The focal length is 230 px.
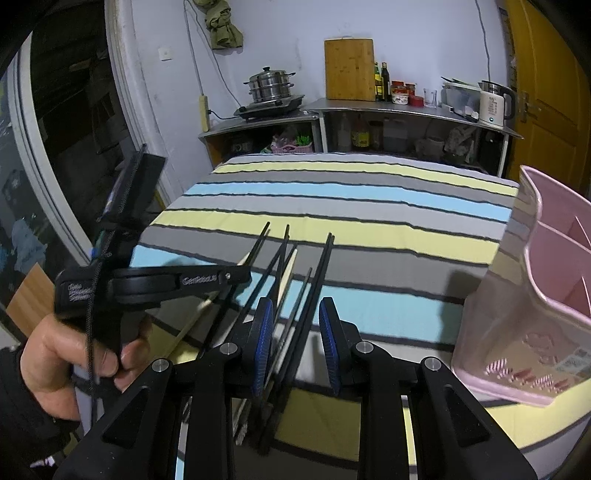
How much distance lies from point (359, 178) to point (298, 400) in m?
0.346

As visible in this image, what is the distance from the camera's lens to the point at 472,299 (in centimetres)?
15.7

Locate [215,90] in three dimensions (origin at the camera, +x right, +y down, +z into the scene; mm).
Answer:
(-517, -1044, 1185)

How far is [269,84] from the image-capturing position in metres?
1.029

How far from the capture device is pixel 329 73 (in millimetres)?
1113

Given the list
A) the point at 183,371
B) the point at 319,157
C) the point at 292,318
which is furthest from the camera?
the point at 319,157

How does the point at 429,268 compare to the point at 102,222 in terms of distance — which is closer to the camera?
the point at 102,222

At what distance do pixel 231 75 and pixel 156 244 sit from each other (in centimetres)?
161.5

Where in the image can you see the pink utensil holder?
[547, 280]

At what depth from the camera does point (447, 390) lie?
5.1cm

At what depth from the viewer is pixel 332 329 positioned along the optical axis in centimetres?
9.1

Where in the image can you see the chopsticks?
(286, 276)

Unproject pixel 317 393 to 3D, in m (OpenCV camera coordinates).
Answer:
(0.018, 0.108, 0.142)

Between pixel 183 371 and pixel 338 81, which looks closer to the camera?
pixel 183 371

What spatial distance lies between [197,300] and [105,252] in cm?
14.8

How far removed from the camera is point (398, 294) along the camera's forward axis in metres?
0.194

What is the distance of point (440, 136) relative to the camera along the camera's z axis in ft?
3.596

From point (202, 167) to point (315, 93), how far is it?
885mm

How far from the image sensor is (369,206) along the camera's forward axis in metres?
0.302

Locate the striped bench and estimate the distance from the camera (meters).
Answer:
[369, 206], 0.303 meters
